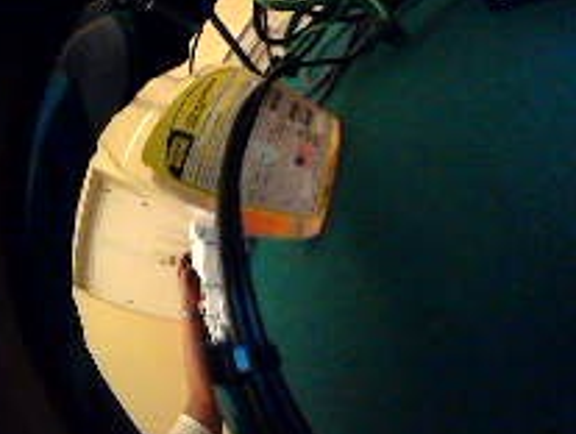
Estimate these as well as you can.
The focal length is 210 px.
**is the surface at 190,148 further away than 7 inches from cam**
no

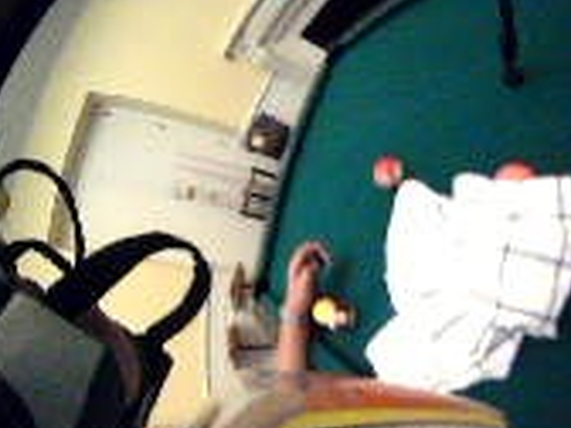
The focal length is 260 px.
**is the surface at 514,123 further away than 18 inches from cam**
no

